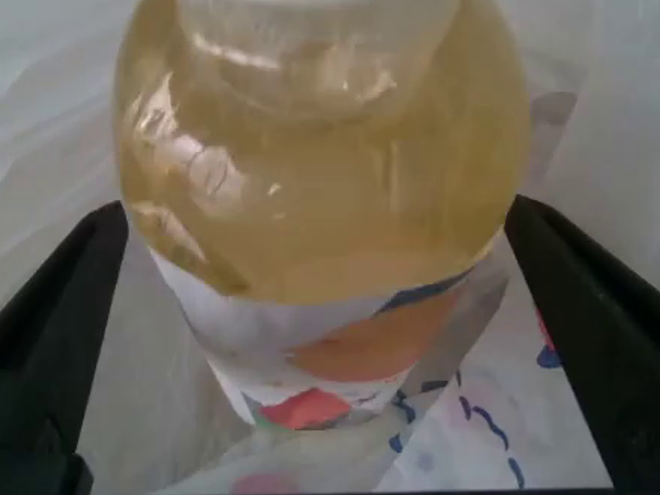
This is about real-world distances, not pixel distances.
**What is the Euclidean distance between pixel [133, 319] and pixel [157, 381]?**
about 27mm

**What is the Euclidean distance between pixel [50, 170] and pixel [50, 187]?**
about 8mm

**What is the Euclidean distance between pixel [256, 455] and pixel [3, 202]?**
about 122mm

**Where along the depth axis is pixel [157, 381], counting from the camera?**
about 178mm

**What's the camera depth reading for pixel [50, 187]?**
about 165mm

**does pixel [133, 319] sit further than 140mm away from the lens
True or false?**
true

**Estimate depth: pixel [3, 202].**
about 155mm

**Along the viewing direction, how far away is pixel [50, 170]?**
about 160mm

